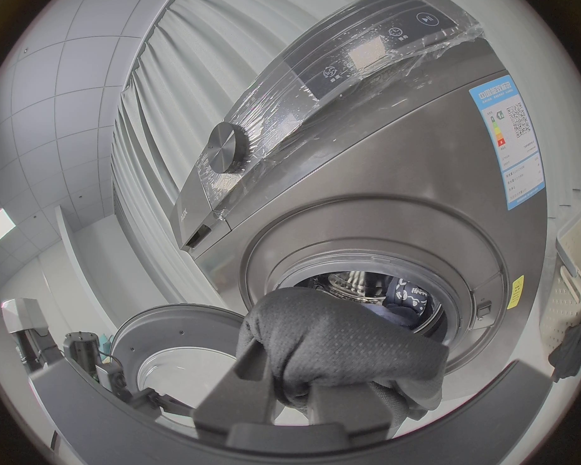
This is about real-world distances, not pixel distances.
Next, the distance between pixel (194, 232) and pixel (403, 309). 0.530 meters
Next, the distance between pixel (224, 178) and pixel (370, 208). 0.172 meters
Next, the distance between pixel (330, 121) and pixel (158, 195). 1.481 meters
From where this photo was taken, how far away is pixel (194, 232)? 0.276 meters
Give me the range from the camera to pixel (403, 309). 0.361 meters
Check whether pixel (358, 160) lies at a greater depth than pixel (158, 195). no
